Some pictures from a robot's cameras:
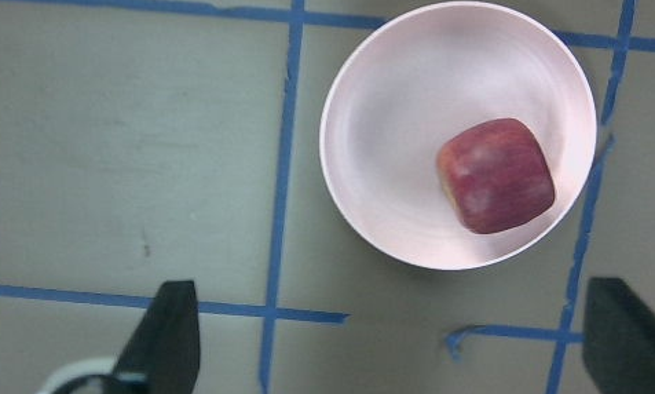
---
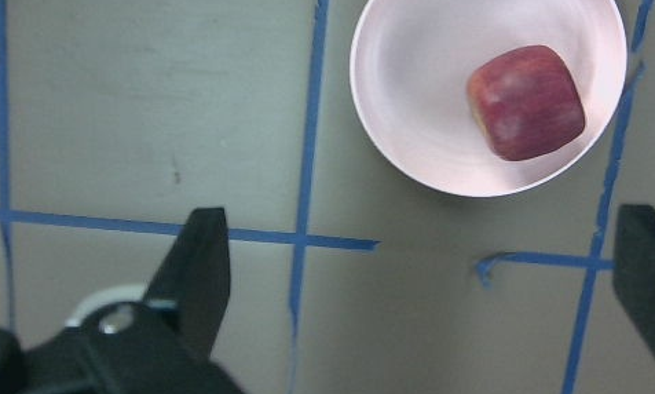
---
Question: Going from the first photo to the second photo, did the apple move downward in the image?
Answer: No

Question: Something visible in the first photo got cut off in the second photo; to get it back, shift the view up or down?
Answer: Up

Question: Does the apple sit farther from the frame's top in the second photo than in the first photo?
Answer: No

